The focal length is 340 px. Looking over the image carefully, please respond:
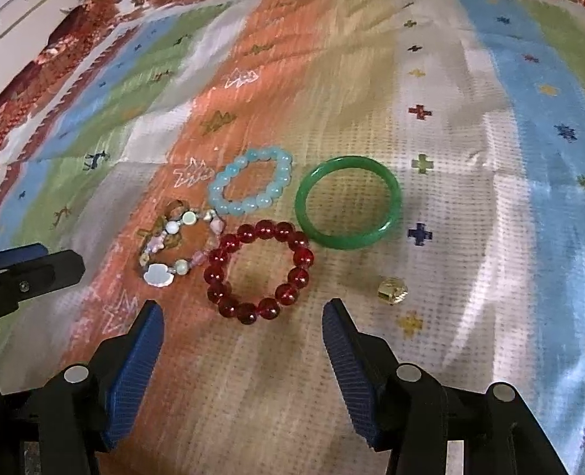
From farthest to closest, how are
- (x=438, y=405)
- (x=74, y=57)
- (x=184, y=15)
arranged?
(x=74, y=57)
(x=184, y=15)
(x=438, y=405)

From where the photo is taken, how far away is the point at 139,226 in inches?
10.32

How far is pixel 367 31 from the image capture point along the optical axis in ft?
1.126

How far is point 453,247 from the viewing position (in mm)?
194

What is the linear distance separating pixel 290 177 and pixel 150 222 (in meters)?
0.120

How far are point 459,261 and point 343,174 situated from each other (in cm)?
10.3

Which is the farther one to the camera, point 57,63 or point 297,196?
point 57,63

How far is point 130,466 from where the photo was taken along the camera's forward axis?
0.160 metres

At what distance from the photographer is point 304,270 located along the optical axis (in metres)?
0.206

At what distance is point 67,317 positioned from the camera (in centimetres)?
22.2

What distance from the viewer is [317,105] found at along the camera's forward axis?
0.289m

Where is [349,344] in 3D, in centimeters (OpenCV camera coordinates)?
(1.7, 3.1, 9.4)

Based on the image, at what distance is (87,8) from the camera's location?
2.310ft

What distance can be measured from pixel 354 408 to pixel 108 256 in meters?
0.240

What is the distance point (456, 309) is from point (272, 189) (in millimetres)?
152

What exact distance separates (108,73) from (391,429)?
0.610m

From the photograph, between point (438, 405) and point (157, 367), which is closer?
point (438, 405)

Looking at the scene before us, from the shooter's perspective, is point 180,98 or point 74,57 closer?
point 180,98

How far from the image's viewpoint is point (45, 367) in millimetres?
200

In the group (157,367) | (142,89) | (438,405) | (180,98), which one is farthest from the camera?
(142,89)

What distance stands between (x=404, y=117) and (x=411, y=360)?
0.604ft

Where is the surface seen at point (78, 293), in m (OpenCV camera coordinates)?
(-0.171, 0.047, 0.233)

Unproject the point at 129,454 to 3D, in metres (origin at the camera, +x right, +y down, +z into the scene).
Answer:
(-0.097, 0.140, 0.164)
